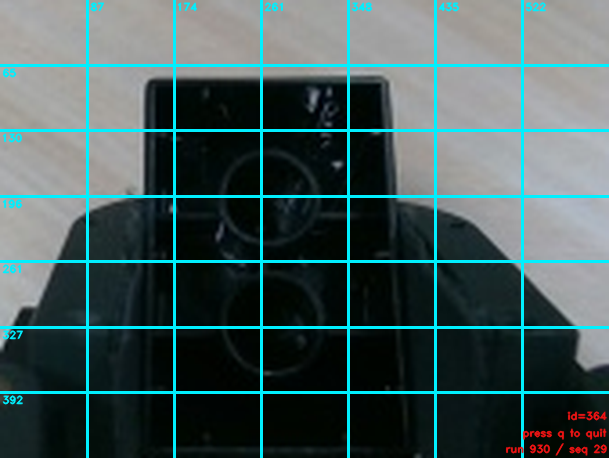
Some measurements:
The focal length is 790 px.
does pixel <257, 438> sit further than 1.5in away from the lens Yep.
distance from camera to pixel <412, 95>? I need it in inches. Maybe 5.7in.
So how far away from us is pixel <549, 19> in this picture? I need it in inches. Close to 5.9in.
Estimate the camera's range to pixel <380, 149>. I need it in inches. Looks like 3.6in.
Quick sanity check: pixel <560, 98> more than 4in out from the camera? Yep.
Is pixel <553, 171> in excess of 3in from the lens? Yep.
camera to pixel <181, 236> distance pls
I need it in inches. It's 3.4in away.
